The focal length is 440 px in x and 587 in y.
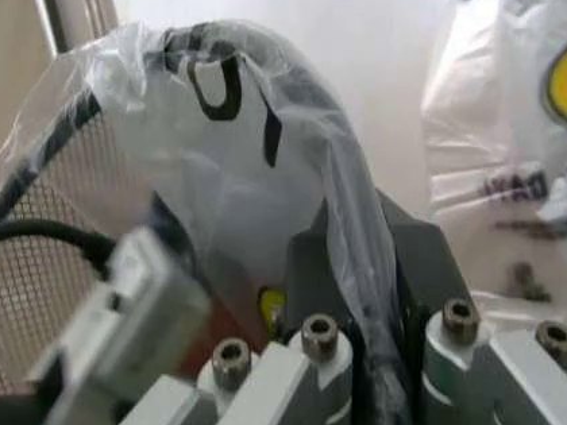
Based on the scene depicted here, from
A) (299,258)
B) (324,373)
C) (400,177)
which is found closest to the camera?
(324,373)

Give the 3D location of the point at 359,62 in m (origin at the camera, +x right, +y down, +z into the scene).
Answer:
(0.090, -0.132, 0.513)

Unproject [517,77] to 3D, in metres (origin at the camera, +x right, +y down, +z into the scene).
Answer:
(0.191, -0.083, 0.349)

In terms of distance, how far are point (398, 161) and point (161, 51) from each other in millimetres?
387

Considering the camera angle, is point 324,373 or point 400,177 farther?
point 400,177

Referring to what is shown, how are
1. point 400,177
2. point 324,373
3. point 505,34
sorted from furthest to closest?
point 400,177, point 505,34, point 324,373

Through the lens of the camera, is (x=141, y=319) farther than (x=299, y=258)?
Yes

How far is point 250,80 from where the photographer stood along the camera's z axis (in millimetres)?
137

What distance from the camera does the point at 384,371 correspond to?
97mm

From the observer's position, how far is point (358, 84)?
1.709ft

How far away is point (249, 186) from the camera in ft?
0.500

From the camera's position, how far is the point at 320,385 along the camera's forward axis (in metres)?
0.085

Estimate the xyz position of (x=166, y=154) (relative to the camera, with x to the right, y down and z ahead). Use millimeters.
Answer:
(-43, -16, 167)

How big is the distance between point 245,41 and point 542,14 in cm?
30.4

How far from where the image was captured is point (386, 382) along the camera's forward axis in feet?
0.315

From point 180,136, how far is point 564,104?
315 mm

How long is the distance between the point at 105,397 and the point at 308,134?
10.5cm

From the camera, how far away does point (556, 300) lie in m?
0.356

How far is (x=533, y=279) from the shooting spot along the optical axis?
0.366 metres

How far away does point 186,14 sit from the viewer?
2.347ft

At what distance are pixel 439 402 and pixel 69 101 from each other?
16.8cm

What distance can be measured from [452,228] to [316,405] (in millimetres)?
363

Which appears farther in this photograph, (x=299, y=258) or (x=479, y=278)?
(x=479, y=278)
